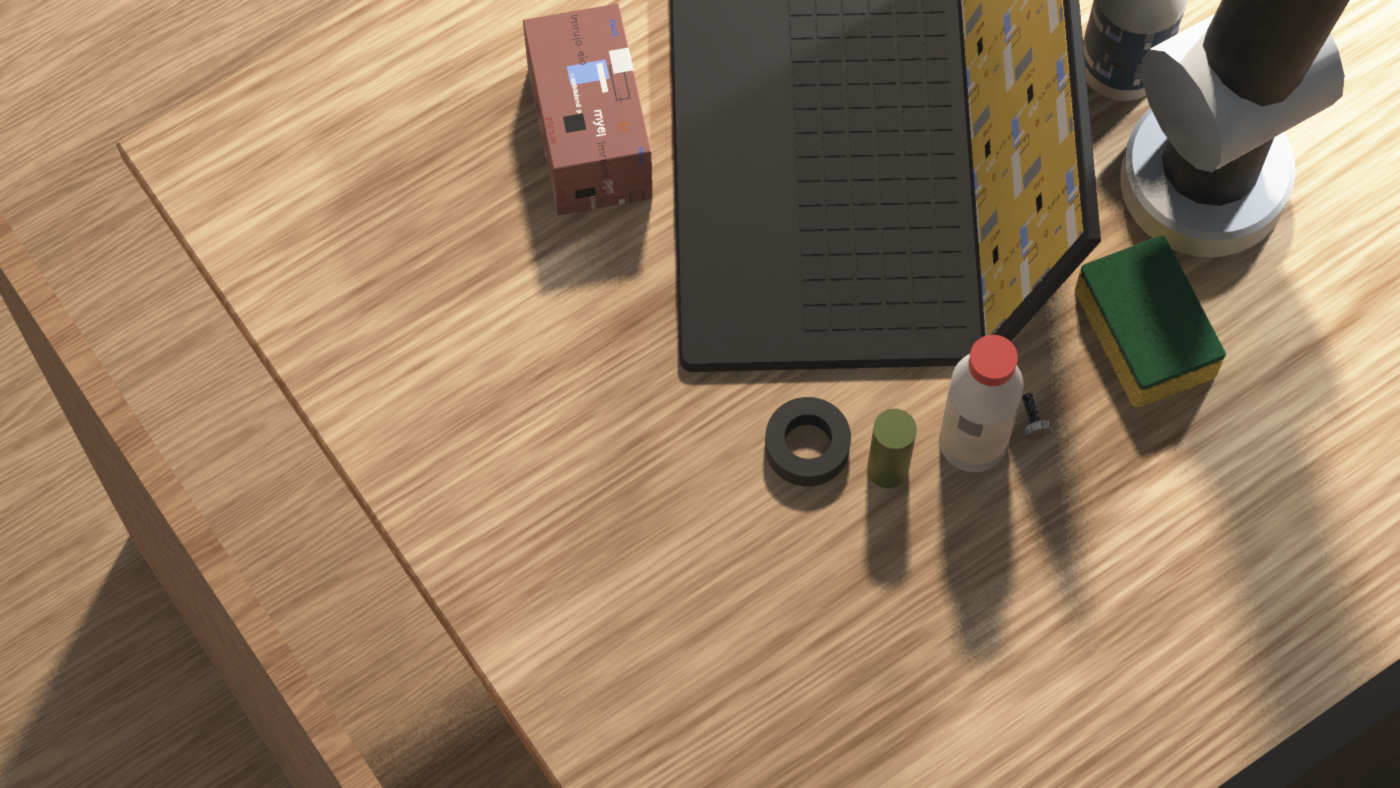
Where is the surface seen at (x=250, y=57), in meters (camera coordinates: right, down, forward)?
(-0.440, -0.329, 2.778)

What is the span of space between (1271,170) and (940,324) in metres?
0.255

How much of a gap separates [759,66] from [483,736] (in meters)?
0.766

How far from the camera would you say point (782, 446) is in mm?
1899

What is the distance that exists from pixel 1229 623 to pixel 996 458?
188 millimetres

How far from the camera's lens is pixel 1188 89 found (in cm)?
181.8

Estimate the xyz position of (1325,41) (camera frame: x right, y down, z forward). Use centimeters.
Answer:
(38.8, -21.8, 176.0)

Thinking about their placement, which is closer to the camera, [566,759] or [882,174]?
[566,759]

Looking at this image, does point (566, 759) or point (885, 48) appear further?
point (885, 48)

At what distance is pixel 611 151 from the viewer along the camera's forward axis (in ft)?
6.317

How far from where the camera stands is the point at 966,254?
1.962 metres

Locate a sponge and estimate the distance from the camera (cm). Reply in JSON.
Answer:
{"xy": [1149, 321], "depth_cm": 191.3}

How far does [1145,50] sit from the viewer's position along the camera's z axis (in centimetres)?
195.6

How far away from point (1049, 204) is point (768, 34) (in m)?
0.297

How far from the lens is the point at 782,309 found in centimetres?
194.5

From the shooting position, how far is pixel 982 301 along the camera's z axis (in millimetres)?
1941

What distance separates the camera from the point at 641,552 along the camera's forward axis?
1890 millimetres

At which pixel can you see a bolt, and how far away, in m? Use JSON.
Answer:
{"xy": [1035, 421], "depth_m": 1.913}
